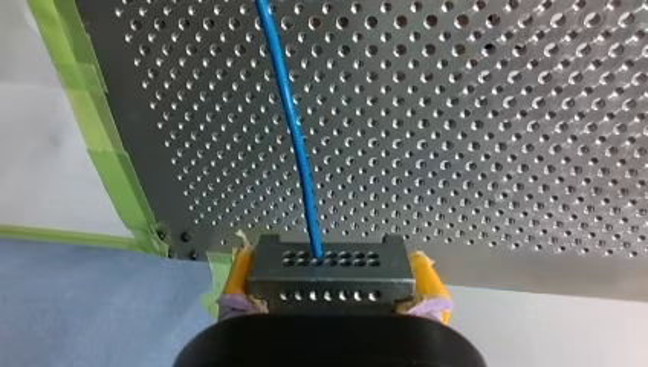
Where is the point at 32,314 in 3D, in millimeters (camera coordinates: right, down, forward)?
(-439, 176, 692)

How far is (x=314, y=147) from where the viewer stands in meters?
0.40

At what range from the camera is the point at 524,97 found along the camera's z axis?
0.33m

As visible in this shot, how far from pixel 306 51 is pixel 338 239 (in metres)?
0.20

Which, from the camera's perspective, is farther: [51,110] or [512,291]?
[512,291]

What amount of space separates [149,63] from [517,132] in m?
0.30

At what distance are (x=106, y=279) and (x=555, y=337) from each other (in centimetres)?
60.2

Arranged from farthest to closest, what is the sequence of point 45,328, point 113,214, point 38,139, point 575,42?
point 45,328, point 113,214, point 38,139, point 575,42

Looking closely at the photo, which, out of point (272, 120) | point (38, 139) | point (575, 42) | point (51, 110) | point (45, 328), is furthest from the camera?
point (45, 328)

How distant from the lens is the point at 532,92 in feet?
1.08

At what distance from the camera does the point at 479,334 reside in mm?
543

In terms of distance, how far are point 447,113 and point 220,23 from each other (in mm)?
182

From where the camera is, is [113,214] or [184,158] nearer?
[184,158]

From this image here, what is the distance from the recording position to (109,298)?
68.8 centimetres

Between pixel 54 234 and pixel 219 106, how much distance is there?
0.33 metres

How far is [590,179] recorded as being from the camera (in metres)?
0.37

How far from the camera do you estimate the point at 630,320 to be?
0.47m

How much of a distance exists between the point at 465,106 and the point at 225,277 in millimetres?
343

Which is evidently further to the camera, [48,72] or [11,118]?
[11,118]

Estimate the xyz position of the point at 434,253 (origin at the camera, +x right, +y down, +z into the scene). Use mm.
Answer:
(108, 56, 457)

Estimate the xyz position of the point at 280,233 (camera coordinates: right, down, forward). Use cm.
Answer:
(-4.7, 3.8, 47.9)

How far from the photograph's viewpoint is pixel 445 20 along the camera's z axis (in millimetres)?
309

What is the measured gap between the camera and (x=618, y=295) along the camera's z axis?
1.475ft
